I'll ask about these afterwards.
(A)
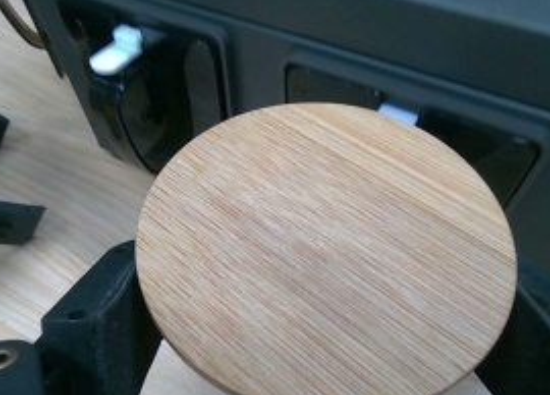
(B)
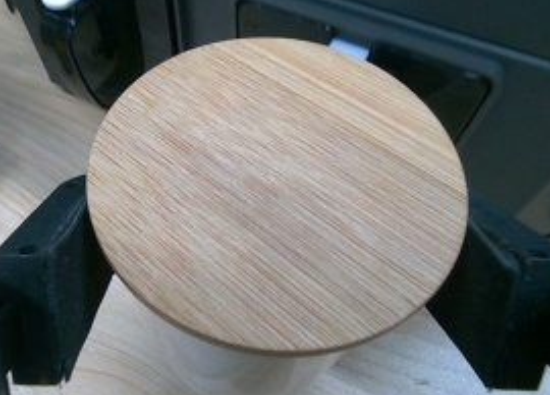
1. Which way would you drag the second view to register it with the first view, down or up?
down
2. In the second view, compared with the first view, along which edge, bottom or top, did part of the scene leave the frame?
top
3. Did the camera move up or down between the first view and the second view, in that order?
down
